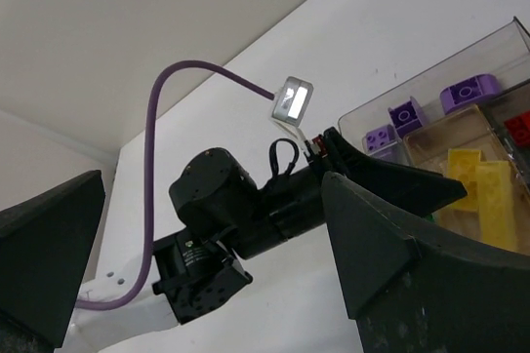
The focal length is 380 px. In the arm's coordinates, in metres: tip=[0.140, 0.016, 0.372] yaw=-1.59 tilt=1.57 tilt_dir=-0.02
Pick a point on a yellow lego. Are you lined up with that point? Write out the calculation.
Yellow lego: at (496, 213)
Spot straight below the gripper: (517, 335)
Gap right in the image: about 0.033 m, ignoring height (the point only appears left of the landing spot because of the viewpoint)
Gap up in the image: about 0.098 m
Image right, in the arm's axes = (cos(yaw), sin(yaw)) = (cos(-1.59), sin(-1.59)) = (-0.019, -1.000)
Image up, in the arm's axes = (-sin(yaw), cos(yaw)) = (1.000, -0.019)
Move = gap right * image right + gap up * image up = 0.033 * (-0.019, -1.000) + 0.098 * (1.000, -0.019) = (0.097, -0.035) m
New position = tip + move = (0.140, 0.016) + (0.097, -0.035) = (0.237, -0.019) m
Distance to move = sqrt(0.097^2 + (-0.035)^2) = 0.103 m
Lined up (within 0.02 m)? 0.103 >= 0.02, so no
